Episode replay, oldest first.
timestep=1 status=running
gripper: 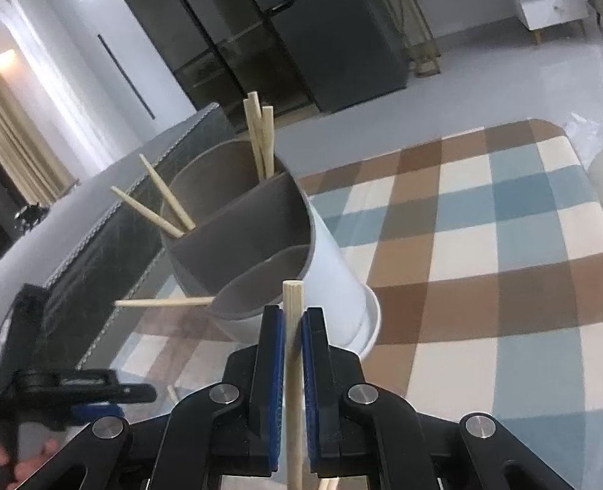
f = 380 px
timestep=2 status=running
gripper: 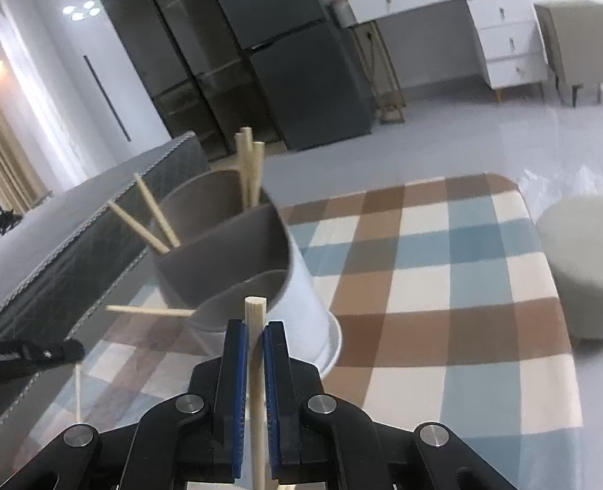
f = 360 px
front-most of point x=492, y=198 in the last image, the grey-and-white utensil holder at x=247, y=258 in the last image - the grey-and-white utensil holder at x=247, y=258 in the last image
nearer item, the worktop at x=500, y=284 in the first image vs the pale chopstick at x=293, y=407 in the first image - the pale chopstick
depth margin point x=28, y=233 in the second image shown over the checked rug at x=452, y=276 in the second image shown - 0.802 metres
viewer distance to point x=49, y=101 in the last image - 2.068 metres
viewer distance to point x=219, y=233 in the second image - 0.279 metres
